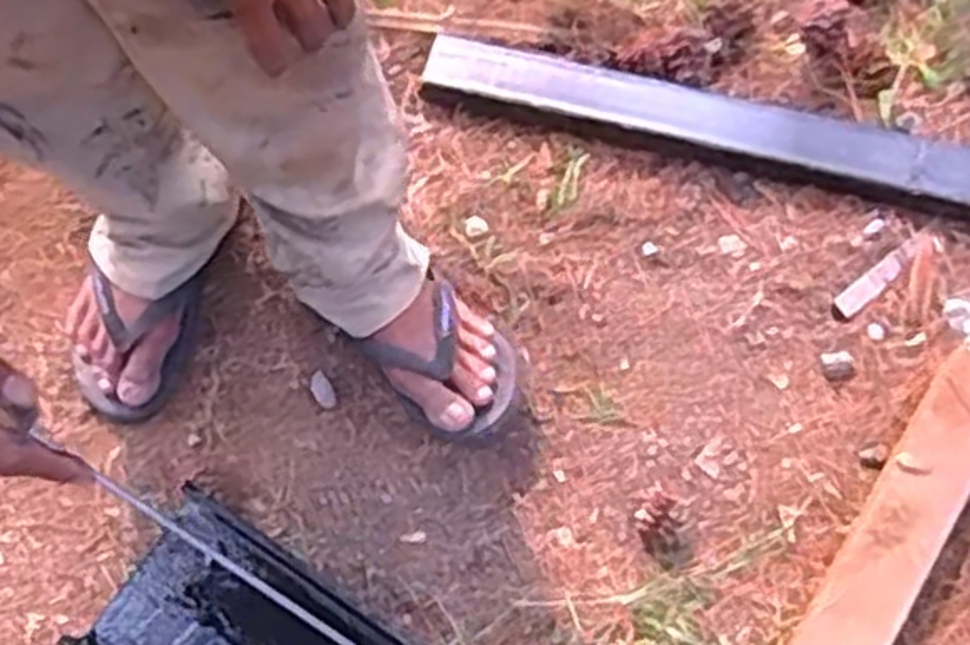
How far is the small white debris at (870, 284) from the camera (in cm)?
95.3
